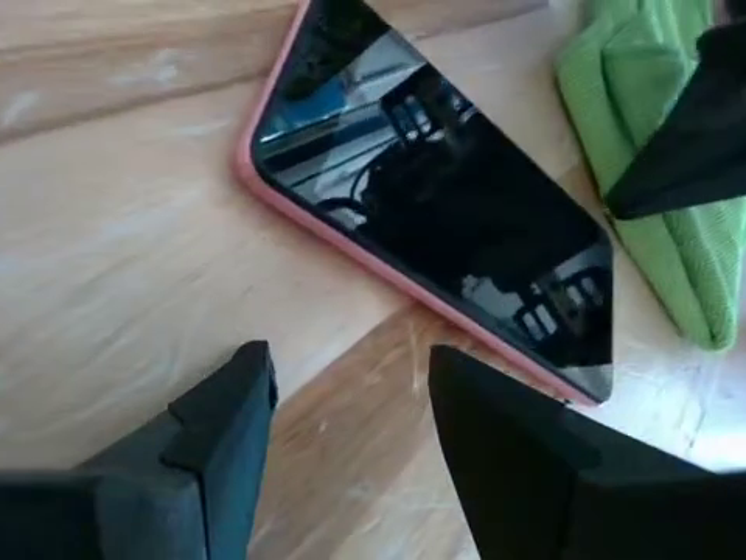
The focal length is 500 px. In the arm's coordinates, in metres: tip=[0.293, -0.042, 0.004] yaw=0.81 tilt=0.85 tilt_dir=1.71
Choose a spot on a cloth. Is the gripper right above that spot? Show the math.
Cloth: at (627, 63)
Going straight down, the gripper lands at: (332, 376)
Gap right in the picture ≈ 0.143 m
Gap up in the picture ≈ 0.139 m
Picture right, in the arm's axes = (cos(yaw), sin(yaw)) = (cos(0.81), sin(0.81)) = (0.689, 0.724)
Picture up, in the arm's axes = (-sin(yaw), cos(yaw)) = (-0.724, 0.689)
Move = gap right · picture right + gap up · picture up = 0.143 · (0.689, 0.724) + 0.139 · (-0.724, 0.689) = (-0.002, 0.199) m
Target = tip + move = (0.293, -0.042) + (-0.002, 0.199) = (0.291, 0.157) m
Length of the move = √((-0.002)² + 0.199²) = 0.199 m
Lined up (within 0.02 m)? 0.199 ≥ 0.02, so no
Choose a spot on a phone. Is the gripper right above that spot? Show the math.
Phone: at (375, 156)
Going straight down, the gripper lands at: (332, 376)
Gap right in the picture ≈ 0.010 m
Gap up in the picture ≈ 0.058 m
Picture right, in the arm's axes = (cos(yaw), sin(yaw)) = (cos(0.81), sin(0.81)) = (0.689, 0.724)
Picture up, in the arm's axes = (-sin(yaw), cos(yaw)) = (-0.724, 0.689)
Move = gap right · picture right + gap up · picture up = 0.010 · (0.689, 0.724) + 0.058 · (-0.724, 0.689) = (-0.035, 0.047) m
Target = tip + move = (0.293, -0.042) + (-0.035, 0.047) = (0.258, 0.005) m
Length of the move = √((-0.035)² + 0.047²) = 0.059 m
Lined up (within 0.02 m)? 0.059 ≥ 0.02, so no
